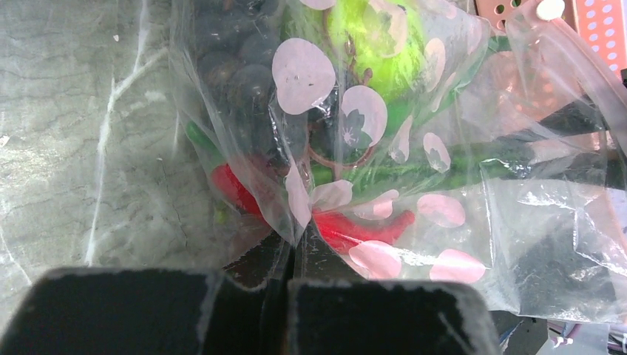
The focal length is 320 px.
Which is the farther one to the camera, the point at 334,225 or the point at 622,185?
the point at 622,185

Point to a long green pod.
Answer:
[444, 160]

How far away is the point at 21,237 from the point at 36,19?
0.290 ft

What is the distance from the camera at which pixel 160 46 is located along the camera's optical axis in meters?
0.16

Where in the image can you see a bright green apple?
[370, 37]

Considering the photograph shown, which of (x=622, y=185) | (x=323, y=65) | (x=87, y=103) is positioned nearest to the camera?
(x=323, y=65)

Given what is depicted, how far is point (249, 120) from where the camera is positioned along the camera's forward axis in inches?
4.63

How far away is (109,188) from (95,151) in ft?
0.06

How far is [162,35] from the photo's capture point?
157 millimetres

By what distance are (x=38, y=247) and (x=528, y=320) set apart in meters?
0.49

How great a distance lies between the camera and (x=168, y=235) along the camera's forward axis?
6.17 inches

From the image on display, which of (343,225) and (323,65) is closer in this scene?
(323,65)

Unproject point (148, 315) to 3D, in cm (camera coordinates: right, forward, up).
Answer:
(-1.6, 3.1, -1.3)

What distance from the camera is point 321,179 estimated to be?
0.440ft

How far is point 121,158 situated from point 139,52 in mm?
52

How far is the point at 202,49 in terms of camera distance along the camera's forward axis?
4.89 inches

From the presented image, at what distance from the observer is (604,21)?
280 mm

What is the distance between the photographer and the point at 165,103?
0.515 ft

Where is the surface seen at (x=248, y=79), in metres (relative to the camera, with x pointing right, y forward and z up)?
(-0.024, 0.118, 0.037)
